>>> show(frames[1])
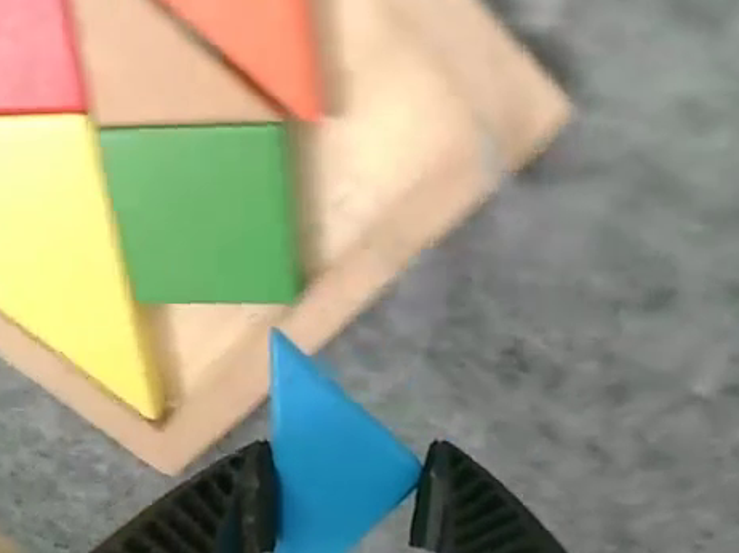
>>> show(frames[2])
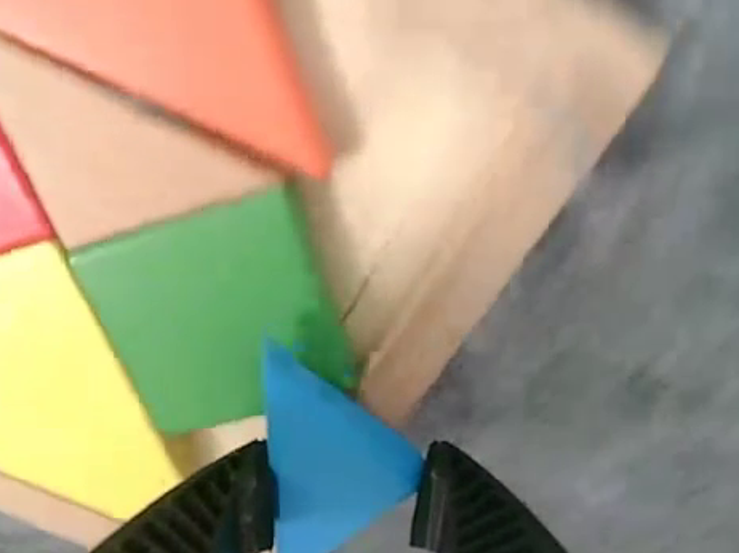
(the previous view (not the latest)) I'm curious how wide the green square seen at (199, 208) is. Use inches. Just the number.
1.4
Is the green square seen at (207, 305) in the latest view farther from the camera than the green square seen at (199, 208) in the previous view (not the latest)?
No.
